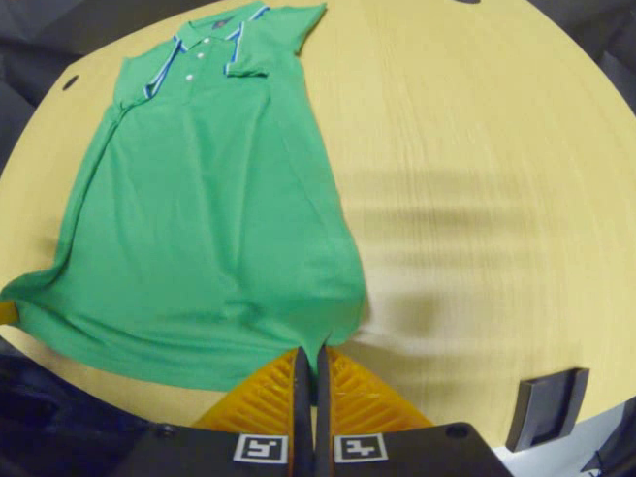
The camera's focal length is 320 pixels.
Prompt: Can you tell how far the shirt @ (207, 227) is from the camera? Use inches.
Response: 9.7 in

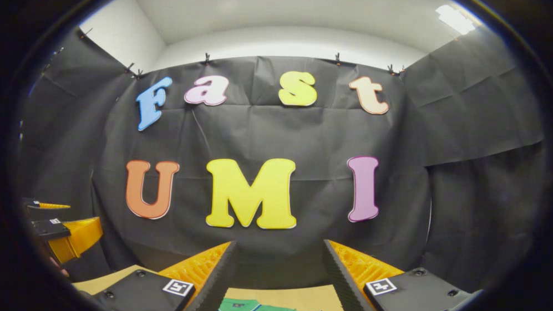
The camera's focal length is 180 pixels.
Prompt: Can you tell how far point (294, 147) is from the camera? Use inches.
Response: 28.2 in

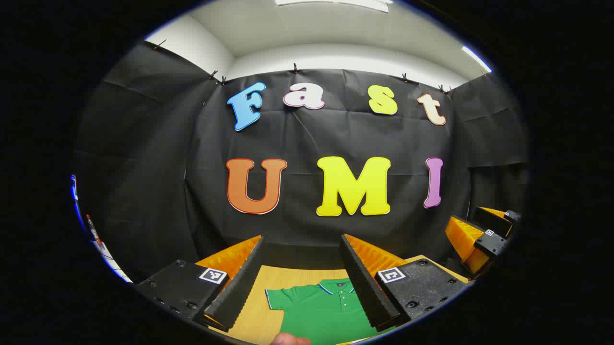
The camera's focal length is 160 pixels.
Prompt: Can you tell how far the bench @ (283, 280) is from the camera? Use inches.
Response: 20.1 in

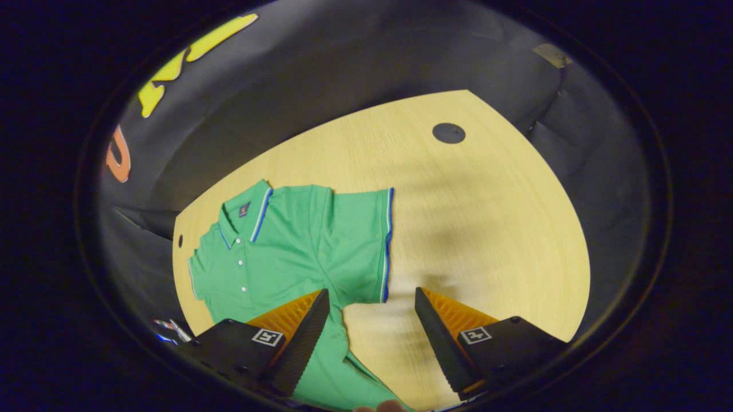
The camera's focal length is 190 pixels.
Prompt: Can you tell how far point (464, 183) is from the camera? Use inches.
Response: 8.4 in

